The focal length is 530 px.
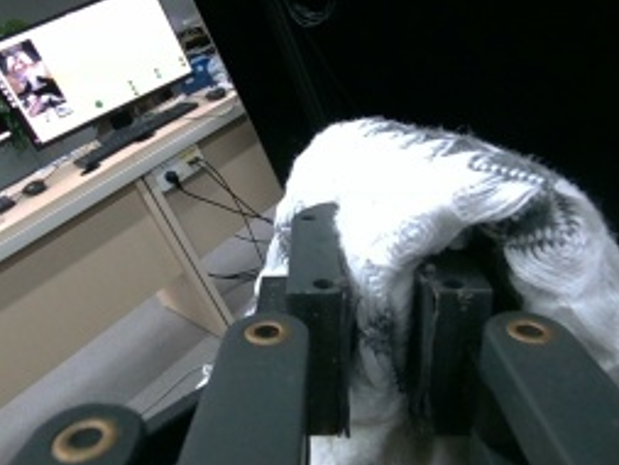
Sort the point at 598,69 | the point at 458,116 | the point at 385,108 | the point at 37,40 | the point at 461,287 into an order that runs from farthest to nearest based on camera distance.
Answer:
the point at 37,40 > the point at 385,108 > the point at 458,116 > the point at 598,69 > the point at 461,287

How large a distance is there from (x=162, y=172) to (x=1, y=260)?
49.7 centimetres

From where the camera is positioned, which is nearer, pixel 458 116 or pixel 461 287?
pixel 461 287

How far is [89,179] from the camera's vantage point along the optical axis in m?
1.55

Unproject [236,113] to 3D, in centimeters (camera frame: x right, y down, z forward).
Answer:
(-23.7, -38.6, 171.7)

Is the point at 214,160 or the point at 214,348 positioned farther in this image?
the point at 214,348

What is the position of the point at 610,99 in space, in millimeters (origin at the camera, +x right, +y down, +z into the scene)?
(593, -262, 1016)

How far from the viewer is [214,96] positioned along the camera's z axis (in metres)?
1.83

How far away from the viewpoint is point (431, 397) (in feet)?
0.26

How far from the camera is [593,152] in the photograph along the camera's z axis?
1.10 metres

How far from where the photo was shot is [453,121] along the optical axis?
127.7cm

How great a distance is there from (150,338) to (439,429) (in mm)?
2236

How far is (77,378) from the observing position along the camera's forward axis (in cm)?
214.4

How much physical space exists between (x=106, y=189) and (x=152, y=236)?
223 mm

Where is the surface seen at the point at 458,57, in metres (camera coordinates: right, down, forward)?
(0.335, -0.393, 1.166)

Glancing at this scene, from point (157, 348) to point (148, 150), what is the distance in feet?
2.81

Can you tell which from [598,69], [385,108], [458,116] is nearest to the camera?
[598,69]

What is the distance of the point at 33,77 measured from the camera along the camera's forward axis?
1.72 m

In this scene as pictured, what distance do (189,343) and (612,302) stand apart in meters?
2.05

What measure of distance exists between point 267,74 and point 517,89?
0.66 m

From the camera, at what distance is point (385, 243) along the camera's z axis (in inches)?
3.29

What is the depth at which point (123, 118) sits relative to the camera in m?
1.92

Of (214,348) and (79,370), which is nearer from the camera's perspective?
(214,348)
